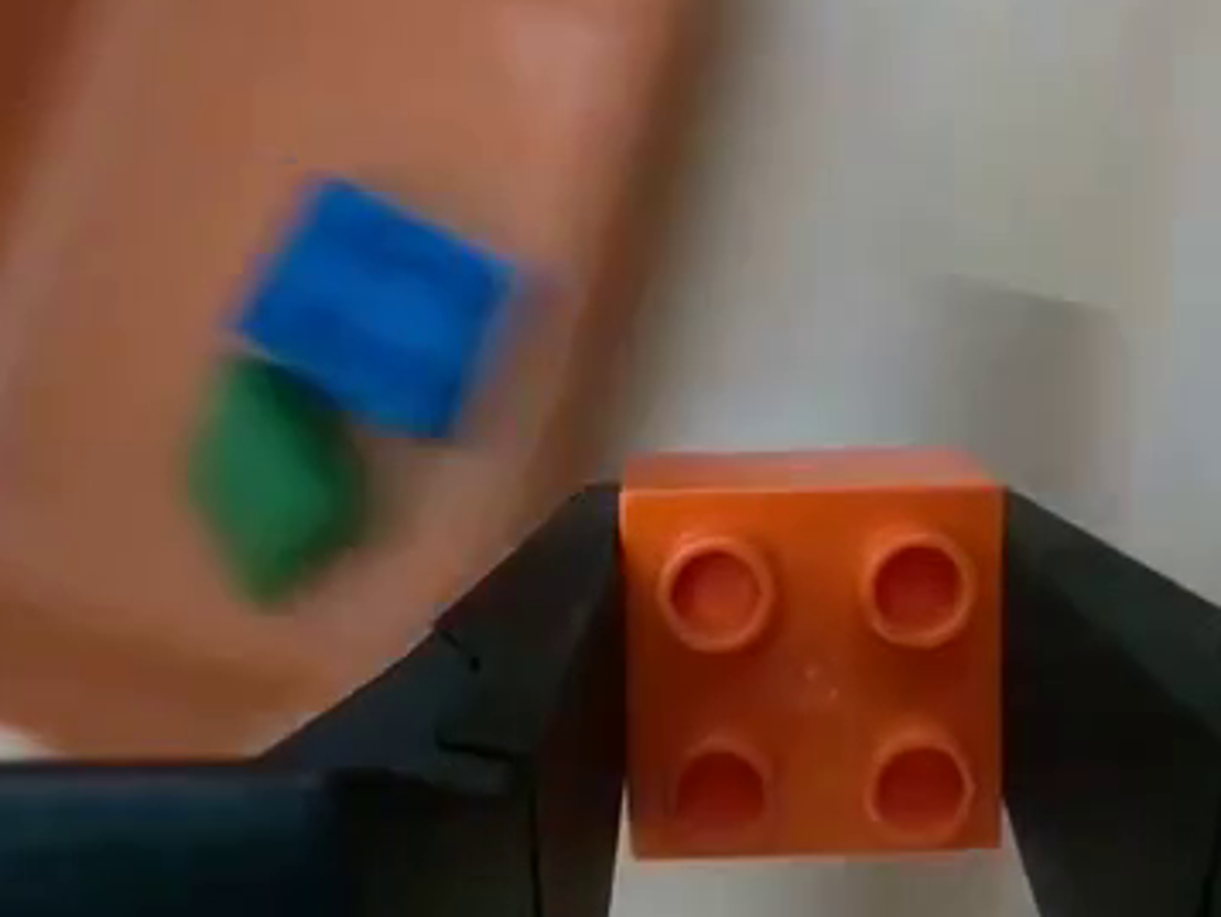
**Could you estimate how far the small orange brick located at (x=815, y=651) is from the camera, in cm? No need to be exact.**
9 cm

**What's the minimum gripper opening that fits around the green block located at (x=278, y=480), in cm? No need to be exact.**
3 cm

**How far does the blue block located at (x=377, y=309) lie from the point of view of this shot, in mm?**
181 mm

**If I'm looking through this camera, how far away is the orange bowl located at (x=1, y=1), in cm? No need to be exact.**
21 cm

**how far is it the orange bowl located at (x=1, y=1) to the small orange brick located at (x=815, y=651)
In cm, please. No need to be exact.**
21 cm

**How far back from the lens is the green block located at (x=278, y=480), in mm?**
179 mm

